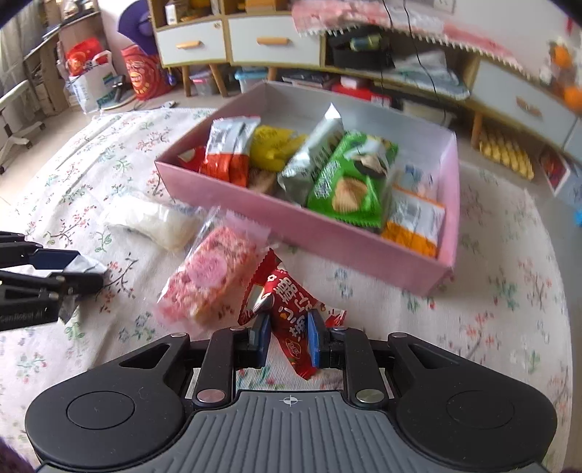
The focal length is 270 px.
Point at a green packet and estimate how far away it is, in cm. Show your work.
Location: (348, 193)
Opposite edges: (323, 169), (387, 186)
Apparent span = sqrt((387 - 323)^2 + (186 - 169)^2) = 66 px
Real span ≈ 5.2 cm
Distance = focal length * real span / apparent span = 270 * 5.2 / 66 = 21.3 cm
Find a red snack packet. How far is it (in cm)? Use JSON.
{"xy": [271, 289], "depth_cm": 13.0}
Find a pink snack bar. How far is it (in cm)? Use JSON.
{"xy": [209, 270], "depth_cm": 17.6}
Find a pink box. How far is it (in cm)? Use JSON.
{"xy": [427, 145], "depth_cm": 27.4}
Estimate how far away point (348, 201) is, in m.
0.194
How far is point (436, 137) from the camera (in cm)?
26.2
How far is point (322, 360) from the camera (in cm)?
8.7
